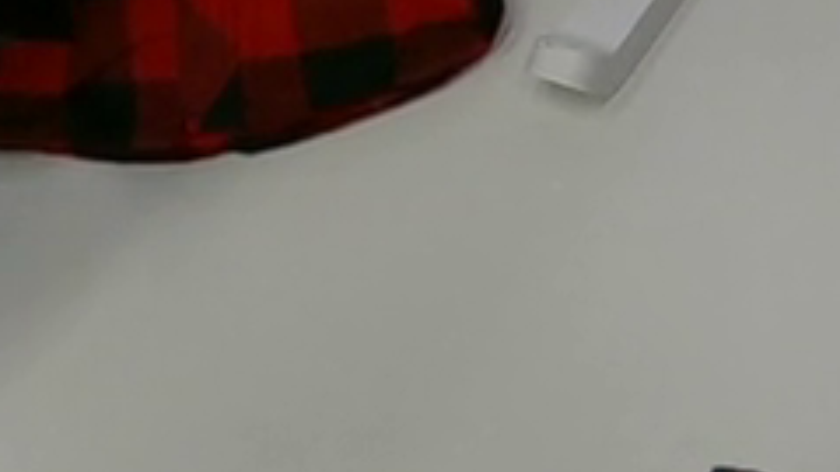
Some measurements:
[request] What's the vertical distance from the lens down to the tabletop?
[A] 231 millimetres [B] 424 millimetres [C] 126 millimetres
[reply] B
